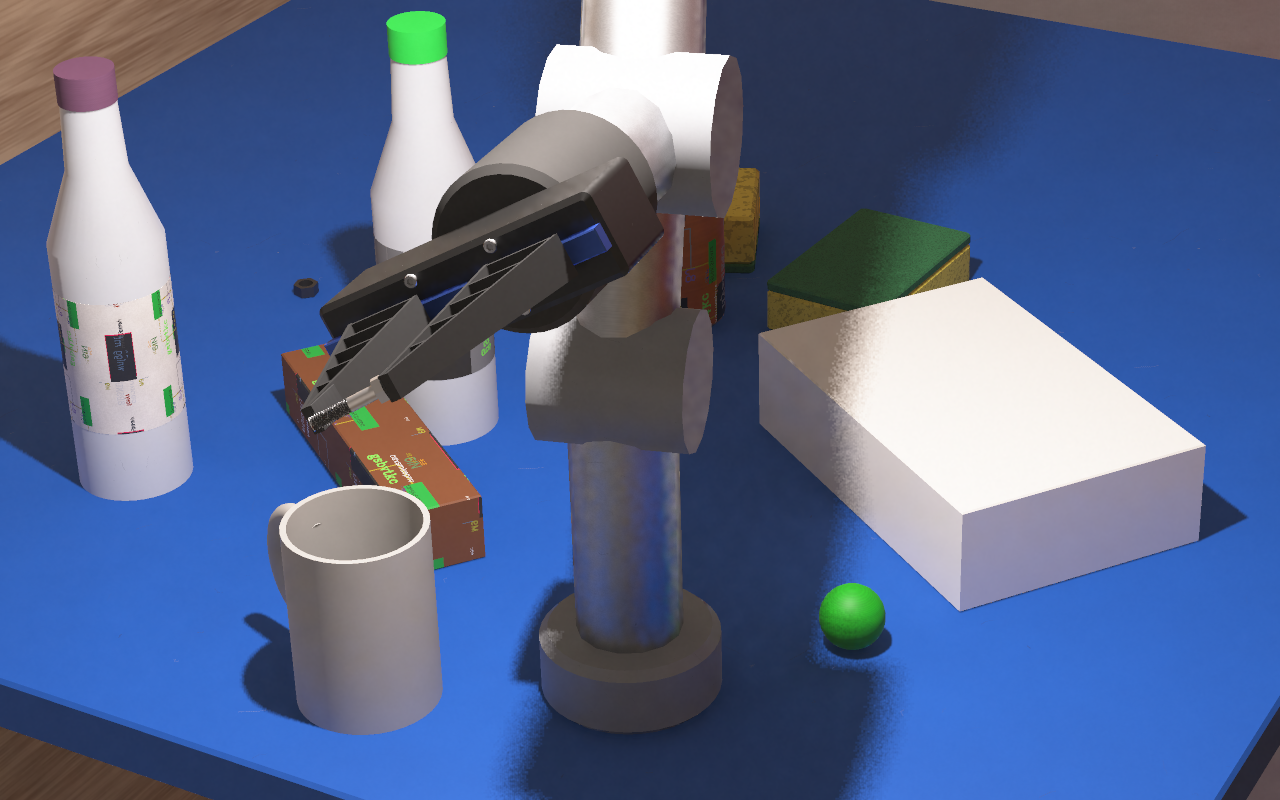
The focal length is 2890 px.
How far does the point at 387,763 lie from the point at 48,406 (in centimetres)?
40.3

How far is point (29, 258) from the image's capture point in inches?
69.62

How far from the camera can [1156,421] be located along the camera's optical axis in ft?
4.721

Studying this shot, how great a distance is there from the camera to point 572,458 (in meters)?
1.277

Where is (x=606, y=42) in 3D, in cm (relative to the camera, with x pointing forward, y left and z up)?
(112.7, 1.3, 14.0)

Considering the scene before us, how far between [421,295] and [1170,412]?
0.677 m

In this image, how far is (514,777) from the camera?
4.229 ft

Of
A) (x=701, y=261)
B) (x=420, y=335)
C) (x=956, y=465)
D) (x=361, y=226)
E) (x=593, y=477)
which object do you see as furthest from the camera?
(x=361, y=226)

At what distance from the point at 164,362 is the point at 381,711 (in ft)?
0.874

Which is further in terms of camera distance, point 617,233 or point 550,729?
point 550,729

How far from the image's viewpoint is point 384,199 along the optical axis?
4.896ft

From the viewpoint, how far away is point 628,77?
111.2cm

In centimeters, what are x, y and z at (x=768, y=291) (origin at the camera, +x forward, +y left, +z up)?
(164.7, -7.3, 6.2)

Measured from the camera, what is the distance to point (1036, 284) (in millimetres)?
1699

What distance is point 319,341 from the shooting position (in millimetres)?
1661

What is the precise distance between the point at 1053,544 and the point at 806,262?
317 mm

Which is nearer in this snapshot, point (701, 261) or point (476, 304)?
point (476, 304)
